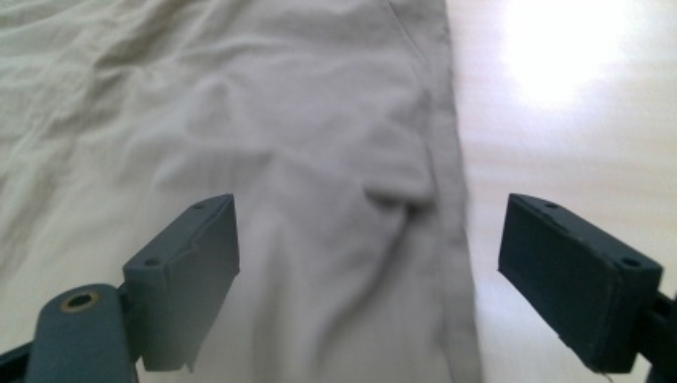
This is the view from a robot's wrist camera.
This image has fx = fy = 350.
Which is farther from the spot the photo was taken from, point [147, 86] or point [318, 179]?

point [147, 86]

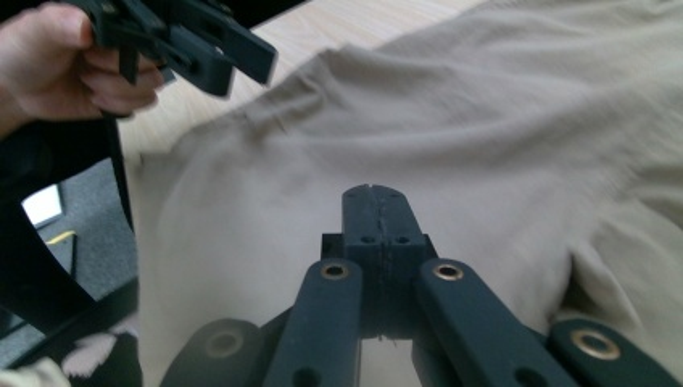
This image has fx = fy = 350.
Which is farther from the spot the photo was taken from, point [149, 260] or point [511, 353]?

point [149, 260]

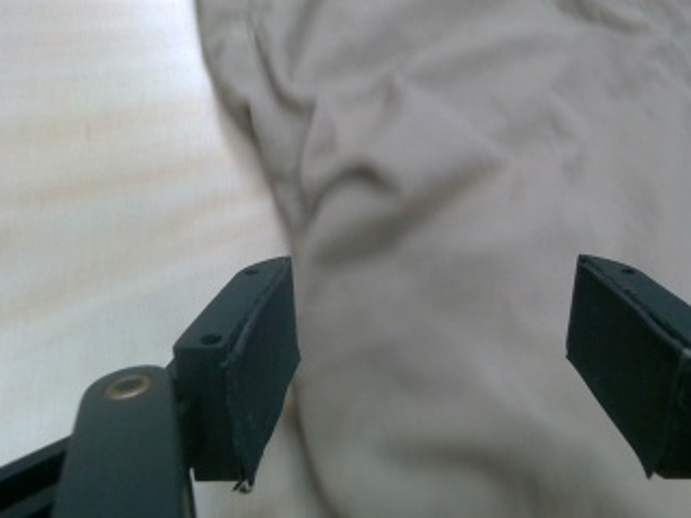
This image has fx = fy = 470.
Which is farther from the spot the photo was taken from, point [510, 486] or point [255, 337]?

point [510, 486]

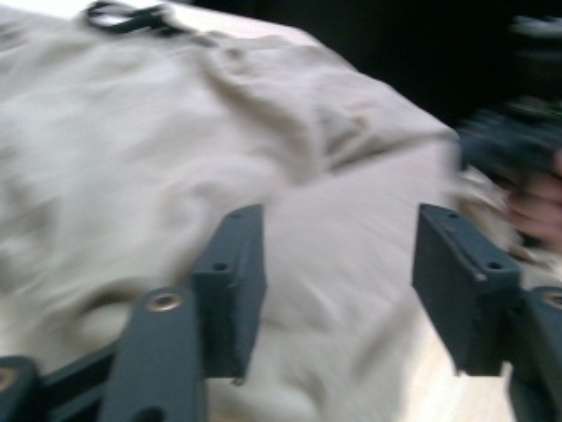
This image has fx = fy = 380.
Which is farther from the spot the photo was taken from, point [144, 111] or point [9, 171]?

point [144, 111]

